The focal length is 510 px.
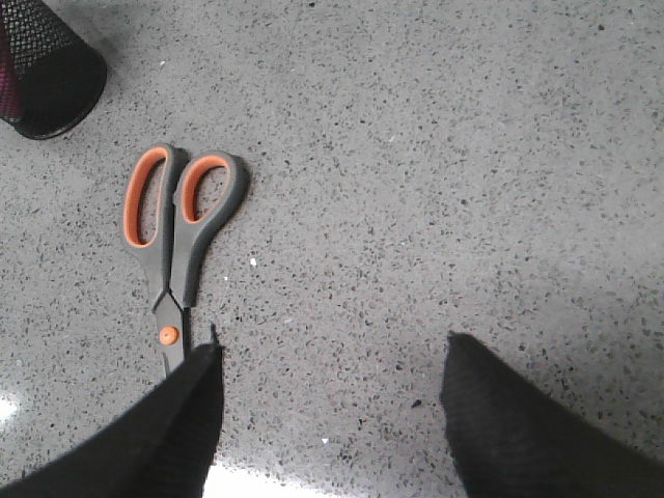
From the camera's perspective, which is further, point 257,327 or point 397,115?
point 397,115

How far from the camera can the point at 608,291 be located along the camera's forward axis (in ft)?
0.734

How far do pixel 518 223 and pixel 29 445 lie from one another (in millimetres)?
282

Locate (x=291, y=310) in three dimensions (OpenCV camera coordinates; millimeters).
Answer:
(-23, 38, 262)

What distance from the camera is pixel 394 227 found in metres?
0.263

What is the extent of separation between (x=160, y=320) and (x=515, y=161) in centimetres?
20.4

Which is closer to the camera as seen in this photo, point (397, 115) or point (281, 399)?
point (281, 399)

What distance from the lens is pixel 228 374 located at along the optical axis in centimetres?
26.0

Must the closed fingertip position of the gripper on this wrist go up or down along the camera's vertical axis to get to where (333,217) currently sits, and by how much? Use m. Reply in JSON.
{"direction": "up", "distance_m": 0.043}

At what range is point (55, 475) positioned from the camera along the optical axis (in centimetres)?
6.7

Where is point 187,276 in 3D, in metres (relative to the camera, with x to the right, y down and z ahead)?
(-0.081, 0.021, 0.278)

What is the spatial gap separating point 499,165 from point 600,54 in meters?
0.080

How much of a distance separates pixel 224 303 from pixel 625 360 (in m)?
0.191

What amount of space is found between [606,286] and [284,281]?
0.500ft

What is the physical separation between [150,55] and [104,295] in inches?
6.88

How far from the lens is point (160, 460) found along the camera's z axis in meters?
0.076

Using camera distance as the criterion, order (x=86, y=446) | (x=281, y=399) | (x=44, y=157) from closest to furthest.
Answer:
(x=86, y=446)
(x=281, y=399)
(x=44, y=157)

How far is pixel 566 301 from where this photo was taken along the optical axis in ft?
0.744

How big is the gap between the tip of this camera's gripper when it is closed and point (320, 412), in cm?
13.3

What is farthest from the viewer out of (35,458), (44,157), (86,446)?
(44,157)

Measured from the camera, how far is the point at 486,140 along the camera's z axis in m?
0.266

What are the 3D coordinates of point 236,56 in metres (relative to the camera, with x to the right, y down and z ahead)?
(-0.066, -0.121, 0.339)

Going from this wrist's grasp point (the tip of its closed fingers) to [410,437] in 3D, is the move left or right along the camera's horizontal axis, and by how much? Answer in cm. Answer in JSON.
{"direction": "right", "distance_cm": 3.2}

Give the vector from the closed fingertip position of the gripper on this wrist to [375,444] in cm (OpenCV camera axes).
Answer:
(1.7, 6.0, 11.1)

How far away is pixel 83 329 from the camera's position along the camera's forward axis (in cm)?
29.4

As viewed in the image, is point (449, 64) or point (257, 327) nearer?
point (257, 327)

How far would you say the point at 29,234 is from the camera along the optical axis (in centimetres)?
33.2
